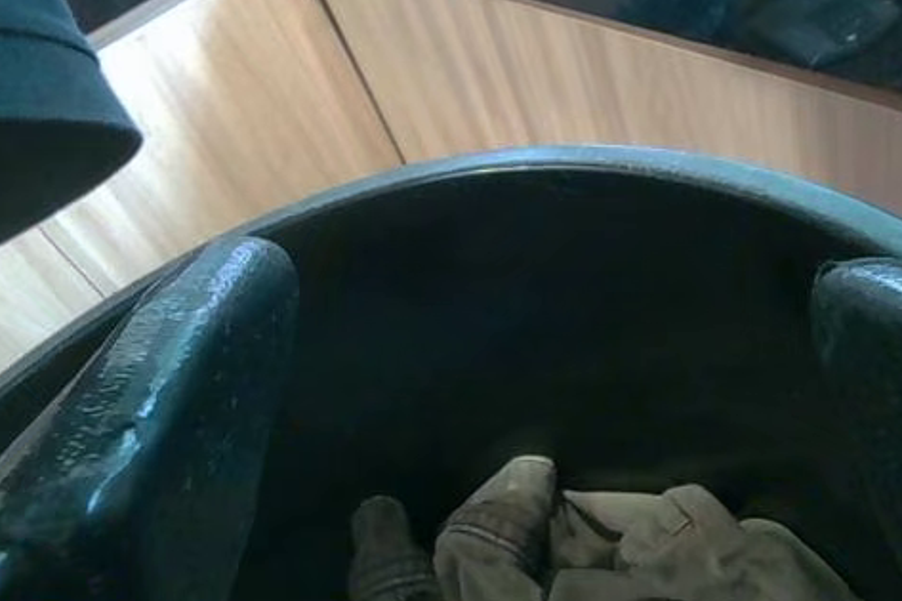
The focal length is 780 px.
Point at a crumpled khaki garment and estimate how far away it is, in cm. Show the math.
Pixel: (637, 565)
Opposite edges: (353, 558), (820, 558)
Span in the image = 820 − 353 = 467 px
Physical span ≈ 15.8 cm
Distance from the camera = focal length × physical span / span in the image = 780 × 15.8 / 467 = 26.4 cm
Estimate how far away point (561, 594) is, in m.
0.266
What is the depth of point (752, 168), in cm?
18.2
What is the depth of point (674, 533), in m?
0.260
